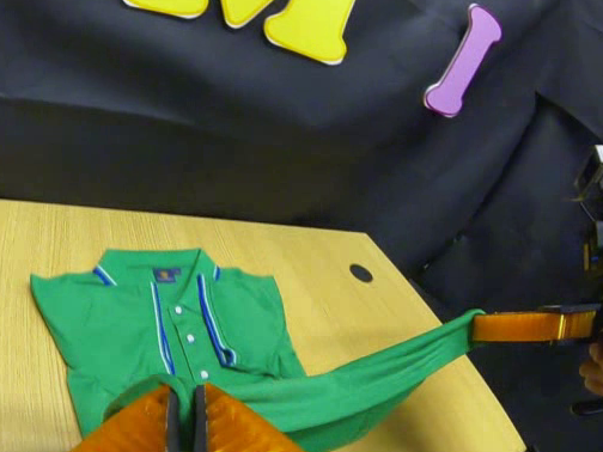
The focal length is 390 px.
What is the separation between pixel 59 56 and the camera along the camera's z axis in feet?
1.138

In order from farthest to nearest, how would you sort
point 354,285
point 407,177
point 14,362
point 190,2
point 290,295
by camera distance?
point 407,177 → point 354,285 → point 290,295 → point 190,2 → point 14,362

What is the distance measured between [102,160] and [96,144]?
0.102ft

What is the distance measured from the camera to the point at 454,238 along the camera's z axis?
1.057 metres

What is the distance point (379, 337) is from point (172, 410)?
488 mm

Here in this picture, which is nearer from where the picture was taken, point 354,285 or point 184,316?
point 184,316

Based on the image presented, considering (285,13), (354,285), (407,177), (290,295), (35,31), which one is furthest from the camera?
(407,177)

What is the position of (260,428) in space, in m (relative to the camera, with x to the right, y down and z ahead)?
(-0.009, 0.073, 0.107)

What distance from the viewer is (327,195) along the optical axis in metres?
0.725

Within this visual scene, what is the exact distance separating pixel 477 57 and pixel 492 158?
0.340 m

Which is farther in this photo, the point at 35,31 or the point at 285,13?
the point at 285,13

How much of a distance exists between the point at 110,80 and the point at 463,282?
97.6 cm

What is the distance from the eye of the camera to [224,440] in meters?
0.098

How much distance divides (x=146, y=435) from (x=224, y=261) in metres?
0.463

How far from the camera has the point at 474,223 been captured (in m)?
0.995

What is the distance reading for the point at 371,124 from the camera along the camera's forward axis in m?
0.651

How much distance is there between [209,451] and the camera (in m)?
0.091

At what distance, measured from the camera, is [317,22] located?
481mm

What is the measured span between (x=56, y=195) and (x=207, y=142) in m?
0.240

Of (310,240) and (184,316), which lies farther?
(310,240)

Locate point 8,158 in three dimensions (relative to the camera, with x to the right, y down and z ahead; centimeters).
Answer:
(-37.8, -11.0, 39.1)

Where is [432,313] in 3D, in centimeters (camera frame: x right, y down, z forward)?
(26.0, 18.2, 69.2)

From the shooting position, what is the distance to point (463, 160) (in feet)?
2.807
